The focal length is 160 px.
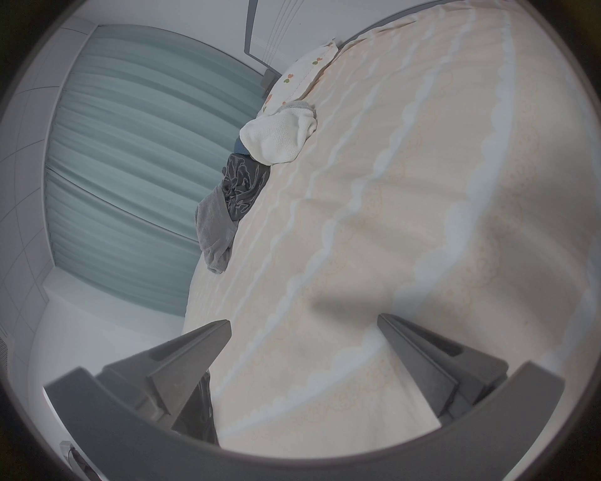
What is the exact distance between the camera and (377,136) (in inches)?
4.85

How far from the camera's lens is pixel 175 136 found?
0.989m

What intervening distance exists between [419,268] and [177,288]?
2533mm

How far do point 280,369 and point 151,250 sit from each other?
2.103 meters

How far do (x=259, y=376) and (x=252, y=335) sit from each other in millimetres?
50

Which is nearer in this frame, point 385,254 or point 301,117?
point 385,254

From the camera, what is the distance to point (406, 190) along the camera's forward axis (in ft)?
0.303

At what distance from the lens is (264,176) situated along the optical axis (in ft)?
1.200

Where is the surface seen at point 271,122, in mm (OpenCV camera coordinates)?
(-54, -217, 256)

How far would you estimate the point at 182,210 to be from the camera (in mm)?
1347

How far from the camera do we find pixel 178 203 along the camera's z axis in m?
1.297

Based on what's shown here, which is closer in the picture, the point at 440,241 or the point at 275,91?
the point at 440,241

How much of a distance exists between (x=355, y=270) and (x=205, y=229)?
1.331 feet

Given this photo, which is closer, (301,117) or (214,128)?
(301,117)

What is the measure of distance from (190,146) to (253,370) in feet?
5.216

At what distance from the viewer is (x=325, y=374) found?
8.9 centimetres

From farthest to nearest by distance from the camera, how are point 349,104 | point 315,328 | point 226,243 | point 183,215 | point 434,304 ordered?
point 183,215 → point 226,243 → point 349,104 → point 315,328 → point 434,304

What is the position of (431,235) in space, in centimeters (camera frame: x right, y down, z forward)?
(6.9, -0.3, 7.1)

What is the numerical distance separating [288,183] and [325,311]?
0.644 feet

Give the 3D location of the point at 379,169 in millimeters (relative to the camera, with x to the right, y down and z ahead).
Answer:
(62, -56, 114)

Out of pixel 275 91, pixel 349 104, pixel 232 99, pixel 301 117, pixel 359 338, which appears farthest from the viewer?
pixel 232 99

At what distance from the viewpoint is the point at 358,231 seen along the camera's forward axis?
11.2 cm

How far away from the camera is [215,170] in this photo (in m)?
1.273
